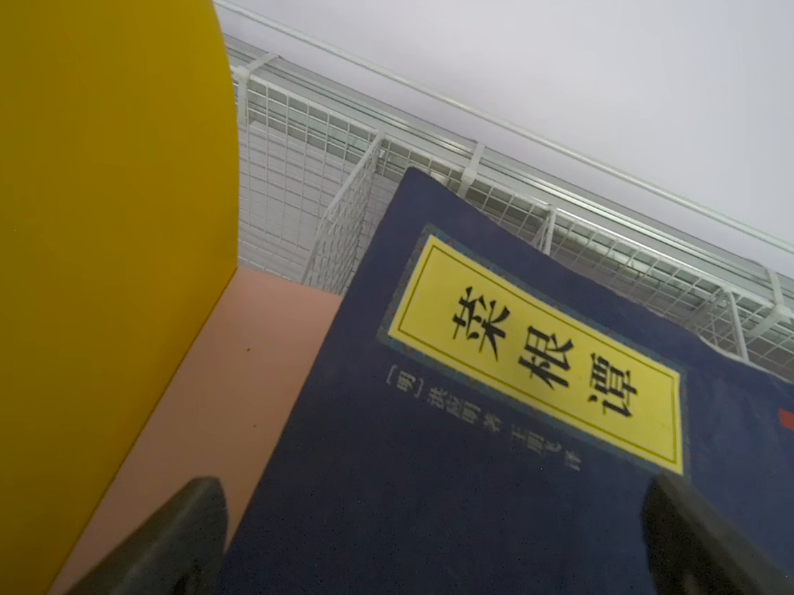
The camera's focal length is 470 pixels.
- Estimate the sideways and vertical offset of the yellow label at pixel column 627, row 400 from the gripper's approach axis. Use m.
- Move 0.071 m to the right and 0.031 m down.
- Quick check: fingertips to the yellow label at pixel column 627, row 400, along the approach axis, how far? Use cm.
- Around 5.9 cm forward.
